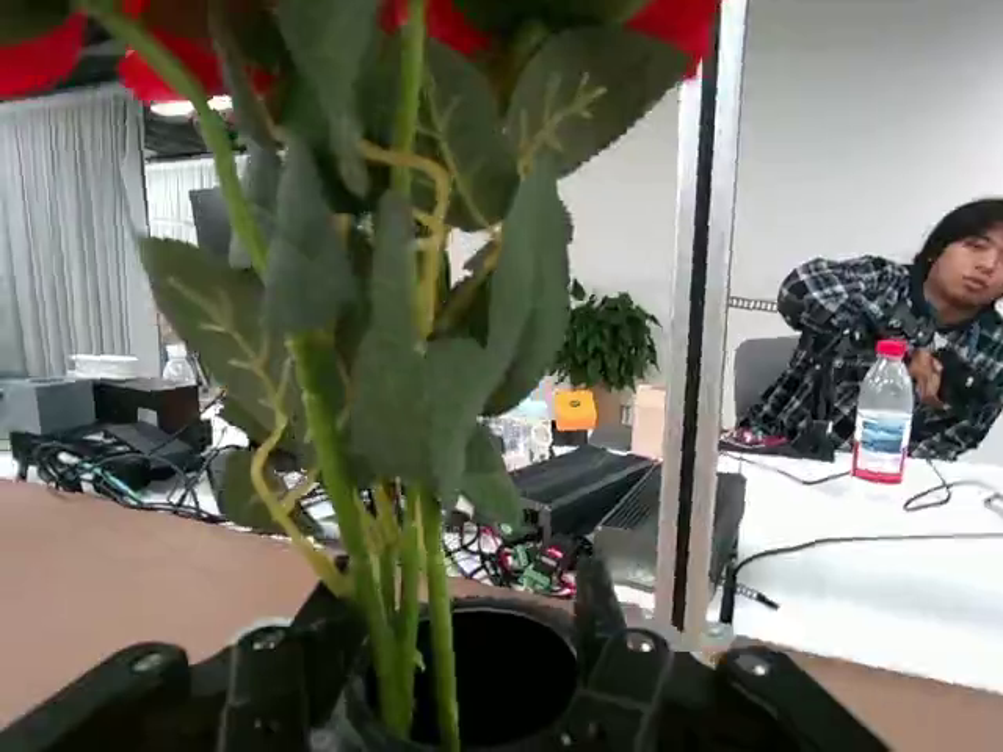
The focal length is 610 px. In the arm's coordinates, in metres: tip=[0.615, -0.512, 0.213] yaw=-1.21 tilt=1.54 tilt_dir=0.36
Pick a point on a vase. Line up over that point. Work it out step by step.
Vase: at (517, 665)
Going straight down, the gripper lands at: (472, 581)
Error right in the image ≈ 0.012 m
Error up in the image ≈ 0.015 m, ignoring height (the point only appears below the landing spot because of the viewpoint)
Image right, in the arm's axes = (cos(yaw), sin(yaw)) = (cos(-1.21), sin(-1.21)) = (0.353, -0.936)
Image up, in the arm's axes = (-sin(yaw), cos(yaw)) = (0.936, 0.353)
Move = error right × image right + error up × image up = 0.012 × (0.353, -0.936) + 0.015 × (0.936, 0.353) = (0.018, -0.006) m
Goal = tip + move = (0.615, -0.512) + (0.018, -0.006) = (0.633, -0.518) m
Length of the move = √(0.018² + (-0.006)²) = 0.019 m
Lined up before the move (within 0.02 m)? 0.019 < 0.02, so yes
